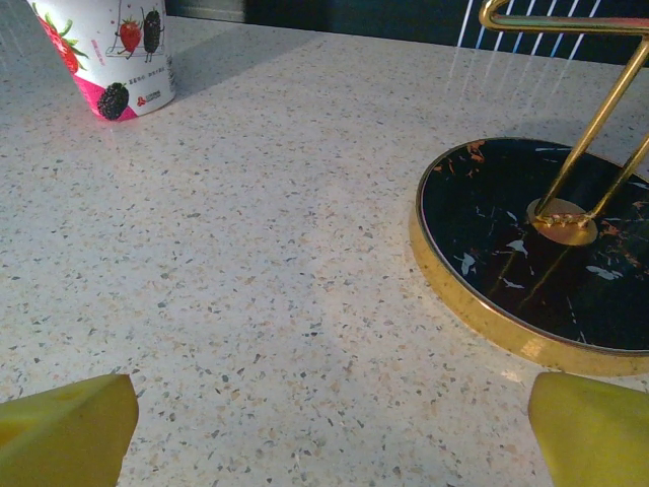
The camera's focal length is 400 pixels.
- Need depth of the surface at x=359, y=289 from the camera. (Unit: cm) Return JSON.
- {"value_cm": 20.0}
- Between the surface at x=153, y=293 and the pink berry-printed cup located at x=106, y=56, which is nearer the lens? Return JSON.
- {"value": "surface at x=153, y=293"}
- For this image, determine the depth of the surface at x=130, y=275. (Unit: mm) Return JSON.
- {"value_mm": 201}
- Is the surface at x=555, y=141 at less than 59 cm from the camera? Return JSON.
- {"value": true}
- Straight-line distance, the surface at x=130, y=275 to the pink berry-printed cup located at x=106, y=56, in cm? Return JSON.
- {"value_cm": 15.2}
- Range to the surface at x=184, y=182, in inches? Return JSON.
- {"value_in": 9.8}
